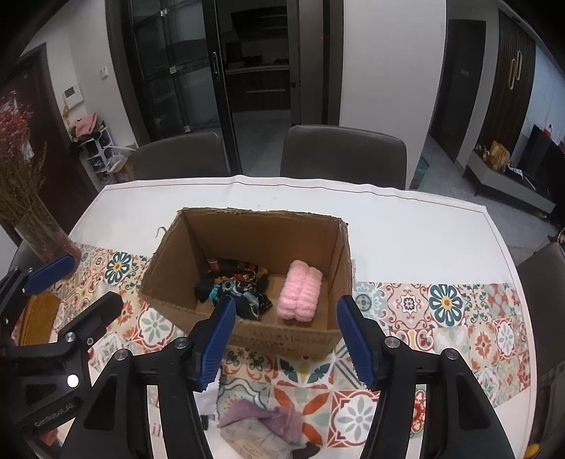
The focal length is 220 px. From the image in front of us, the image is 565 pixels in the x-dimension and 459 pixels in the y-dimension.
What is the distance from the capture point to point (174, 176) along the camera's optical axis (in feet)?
2.080

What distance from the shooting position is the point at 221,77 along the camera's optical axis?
1.049 meters

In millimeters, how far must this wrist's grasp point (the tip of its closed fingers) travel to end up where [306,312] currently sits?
172

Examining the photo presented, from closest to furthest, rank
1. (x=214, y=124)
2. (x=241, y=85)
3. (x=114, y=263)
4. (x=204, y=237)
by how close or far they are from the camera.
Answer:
1. (x=204, y=237)
2. (x=114, y=263)
3. (x=214, y=124)
4. (x=241, y=85)

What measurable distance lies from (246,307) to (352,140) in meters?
0.521

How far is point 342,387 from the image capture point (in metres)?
0.264

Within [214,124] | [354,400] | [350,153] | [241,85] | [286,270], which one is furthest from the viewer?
[241,85]

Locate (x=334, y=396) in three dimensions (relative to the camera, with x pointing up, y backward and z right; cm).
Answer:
(-22.5, -25.6, 7.2)

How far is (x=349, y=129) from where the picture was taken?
55.3 centimetres

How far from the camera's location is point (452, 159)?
2074mm

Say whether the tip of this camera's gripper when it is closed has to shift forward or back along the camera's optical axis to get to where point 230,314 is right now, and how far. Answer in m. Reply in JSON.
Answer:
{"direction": "back", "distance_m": 0.020}

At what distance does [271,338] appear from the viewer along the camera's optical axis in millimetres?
214

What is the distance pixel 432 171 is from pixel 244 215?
2416mm

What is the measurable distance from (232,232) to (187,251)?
8.0cm

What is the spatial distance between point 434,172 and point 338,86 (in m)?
1.598

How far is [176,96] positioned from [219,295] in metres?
1.579

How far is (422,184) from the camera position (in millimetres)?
1729

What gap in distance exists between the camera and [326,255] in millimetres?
322

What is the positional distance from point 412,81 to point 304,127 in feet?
3.036

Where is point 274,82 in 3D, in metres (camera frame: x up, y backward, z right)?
(2.271, -2.470, -0.161)

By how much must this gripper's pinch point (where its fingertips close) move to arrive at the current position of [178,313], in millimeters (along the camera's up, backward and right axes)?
(-40, -80, -119)

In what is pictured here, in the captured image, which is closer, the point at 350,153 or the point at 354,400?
the point at 354,400

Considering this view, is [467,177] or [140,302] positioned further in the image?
[467,177]

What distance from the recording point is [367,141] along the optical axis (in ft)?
1.775

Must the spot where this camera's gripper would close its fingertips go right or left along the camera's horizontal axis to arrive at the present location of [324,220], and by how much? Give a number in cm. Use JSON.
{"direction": "right", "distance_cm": 4.7}

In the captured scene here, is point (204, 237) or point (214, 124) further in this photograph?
point (214, 124)

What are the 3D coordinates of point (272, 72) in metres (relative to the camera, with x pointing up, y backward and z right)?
(2.384, -2.343, -0.193)
